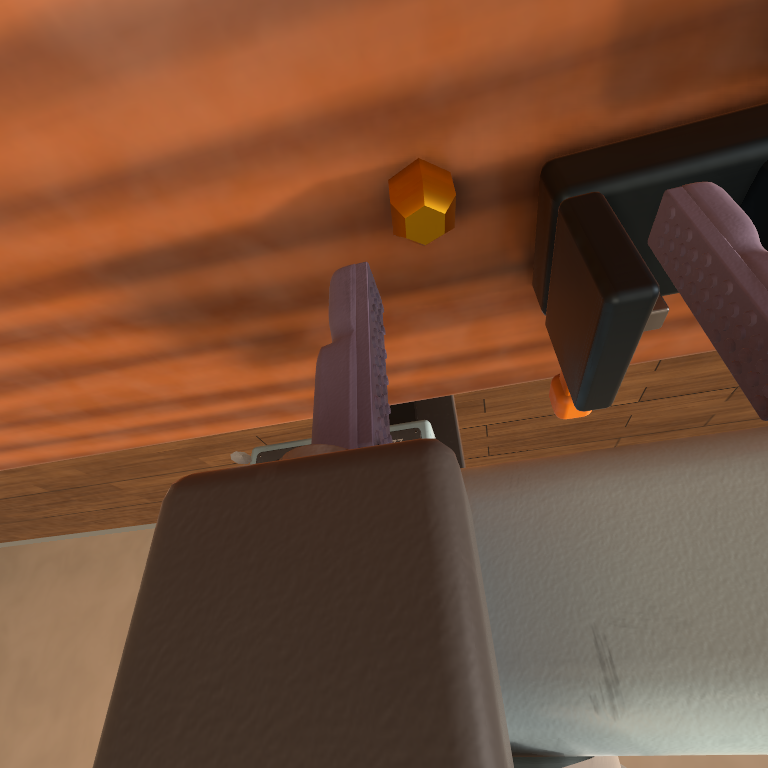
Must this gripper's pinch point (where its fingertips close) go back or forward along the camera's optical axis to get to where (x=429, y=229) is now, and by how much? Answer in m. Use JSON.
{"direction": "forward", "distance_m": 0.113}

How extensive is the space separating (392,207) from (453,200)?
0.034 m

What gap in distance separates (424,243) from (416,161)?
44 millimetres

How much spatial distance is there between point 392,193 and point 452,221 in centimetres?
3.8

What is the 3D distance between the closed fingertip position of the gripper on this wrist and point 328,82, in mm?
144

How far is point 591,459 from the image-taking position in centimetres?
5.5

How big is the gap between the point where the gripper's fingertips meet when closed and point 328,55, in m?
0.144

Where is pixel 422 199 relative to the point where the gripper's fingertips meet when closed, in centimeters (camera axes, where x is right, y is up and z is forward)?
(2.2, 6.9, 10.1)

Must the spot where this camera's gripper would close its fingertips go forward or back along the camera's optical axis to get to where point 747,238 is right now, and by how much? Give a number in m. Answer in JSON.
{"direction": "back", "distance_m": 0.032}

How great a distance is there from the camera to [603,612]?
0.146ft

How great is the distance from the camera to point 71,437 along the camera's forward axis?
0.478m

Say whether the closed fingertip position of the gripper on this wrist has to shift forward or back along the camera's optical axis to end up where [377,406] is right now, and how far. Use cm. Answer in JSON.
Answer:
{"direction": "back", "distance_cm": 2.9}

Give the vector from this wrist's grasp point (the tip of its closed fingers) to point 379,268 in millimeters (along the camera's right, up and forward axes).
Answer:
(-1, 54, 176)

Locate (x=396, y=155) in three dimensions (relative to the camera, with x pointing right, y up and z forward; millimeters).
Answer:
(7, 128, 226)

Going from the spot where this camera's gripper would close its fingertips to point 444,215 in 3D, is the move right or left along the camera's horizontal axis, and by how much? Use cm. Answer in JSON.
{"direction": "right", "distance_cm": 3.5}

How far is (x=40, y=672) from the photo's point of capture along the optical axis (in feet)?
9.977

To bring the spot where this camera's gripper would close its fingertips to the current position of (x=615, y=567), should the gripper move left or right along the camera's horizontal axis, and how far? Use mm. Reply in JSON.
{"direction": "right", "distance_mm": 28}

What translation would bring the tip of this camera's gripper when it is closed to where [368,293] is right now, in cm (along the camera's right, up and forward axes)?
(-0.2, -0.6, -1.3)

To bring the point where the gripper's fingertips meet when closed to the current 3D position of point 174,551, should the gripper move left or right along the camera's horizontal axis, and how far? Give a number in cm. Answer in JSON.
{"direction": "left", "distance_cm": 1.8}

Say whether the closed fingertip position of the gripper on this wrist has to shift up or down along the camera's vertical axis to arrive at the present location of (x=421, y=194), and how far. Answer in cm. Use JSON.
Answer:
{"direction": "up", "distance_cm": 7.2}
